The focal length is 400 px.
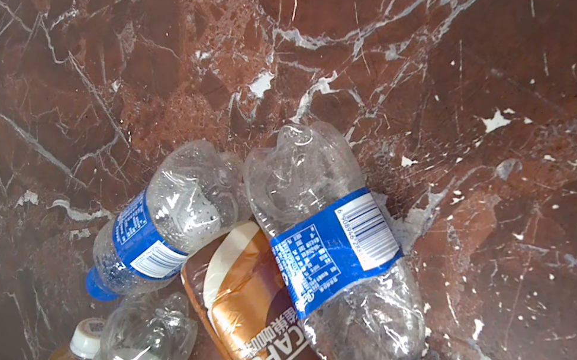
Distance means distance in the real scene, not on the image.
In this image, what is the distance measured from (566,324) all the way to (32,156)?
51.9 cm

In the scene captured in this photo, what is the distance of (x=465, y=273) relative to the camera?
0.200m

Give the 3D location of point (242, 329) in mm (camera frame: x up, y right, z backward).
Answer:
(-73, -23, -212)

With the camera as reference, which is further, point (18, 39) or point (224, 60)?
point (18, 39)

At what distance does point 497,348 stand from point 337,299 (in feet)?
0.275

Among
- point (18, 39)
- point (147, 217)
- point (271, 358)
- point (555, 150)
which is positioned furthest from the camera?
point (18, 39)

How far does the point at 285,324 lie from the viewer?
212mm

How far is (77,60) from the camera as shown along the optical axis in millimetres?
426

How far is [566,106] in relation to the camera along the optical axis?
17.5cm

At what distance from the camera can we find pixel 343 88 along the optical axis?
0.246m

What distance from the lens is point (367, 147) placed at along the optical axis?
0.236 meters

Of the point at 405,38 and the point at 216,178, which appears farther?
the point at 216,178

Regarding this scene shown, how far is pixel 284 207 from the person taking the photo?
0.687 ft

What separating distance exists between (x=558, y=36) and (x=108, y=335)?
310mm

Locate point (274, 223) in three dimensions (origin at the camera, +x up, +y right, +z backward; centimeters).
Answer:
(-2.1, -0.6, -20.9)

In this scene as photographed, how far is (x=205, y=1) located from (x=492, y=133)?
234mm

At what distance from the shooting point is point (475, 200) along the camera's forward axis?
199 mm

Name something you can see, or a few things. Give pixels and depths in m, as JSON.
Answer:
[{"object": "brown bottle", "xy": [266, 336], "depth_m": 0.209}]
